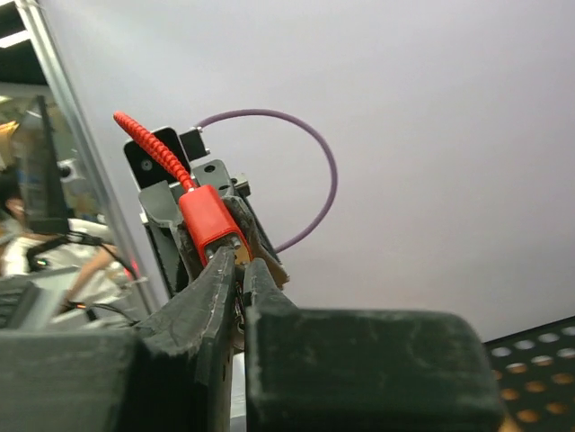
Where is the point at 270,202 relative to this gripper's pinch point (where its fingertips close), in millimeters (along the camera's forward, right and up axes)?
(579, -15, 43)

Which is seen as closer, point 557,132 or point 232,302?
point 232,302

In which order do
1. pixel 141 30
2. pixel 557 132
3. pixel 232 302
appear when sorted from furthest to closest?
pixel 557 132 → pixel 141 30 → pixel 232 302

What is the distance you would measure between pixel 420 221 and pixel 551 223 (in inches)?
9.32

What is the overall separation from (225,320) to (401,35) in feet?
2.229

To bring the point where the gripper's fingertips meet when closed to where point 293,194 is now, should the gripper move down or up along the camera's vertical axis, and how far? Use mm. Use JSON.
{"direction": "up", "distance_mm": 57}

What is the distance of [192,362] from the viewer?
0.177 feet

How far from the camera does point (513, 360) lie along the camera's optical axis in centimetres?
69.7

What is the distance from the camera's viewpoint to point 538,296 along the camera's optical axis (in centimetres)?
77.9

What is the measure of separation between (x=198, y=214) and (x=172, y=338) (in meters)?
0.086

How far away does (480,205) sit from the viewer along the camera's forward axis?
732 millimetres

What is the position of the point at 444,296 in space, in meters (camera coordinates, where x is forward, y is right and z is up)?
(0.779, 0.305, -0.157)

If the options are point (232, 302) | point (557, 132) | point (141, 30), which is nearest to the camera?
point (232, 302)

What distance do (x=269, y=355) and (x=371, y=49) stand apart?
0.703m

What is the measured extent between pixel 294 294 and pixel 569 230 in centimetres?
52.2

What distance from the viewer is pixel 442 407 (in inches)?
1.22

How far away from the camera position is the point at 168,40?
647 mm

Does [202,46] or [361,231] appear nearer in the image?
[202,46]

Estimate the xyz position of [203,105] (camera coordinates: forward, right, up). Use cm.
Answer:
(67.8, -15.1, 19.7)

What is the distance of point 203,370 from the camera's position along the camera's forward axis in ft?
0.199

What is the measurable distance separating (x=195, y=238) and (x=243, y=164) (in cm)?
57.3

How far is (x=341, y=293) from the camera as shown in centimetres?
77.8

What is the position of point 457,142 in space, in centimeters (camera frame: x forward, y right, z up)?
(70.1, 29.8, 12.9)

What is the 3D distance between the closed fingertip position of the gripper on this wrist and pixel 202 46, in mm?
604

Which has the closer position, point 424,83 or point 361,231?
point 424,83

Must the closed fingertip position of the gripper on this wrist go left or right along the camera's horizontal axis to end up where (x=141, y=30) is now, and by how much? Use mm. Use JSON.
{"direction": "left", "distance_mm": 235}

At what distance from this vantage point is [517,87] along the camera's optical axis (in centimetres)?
67.7
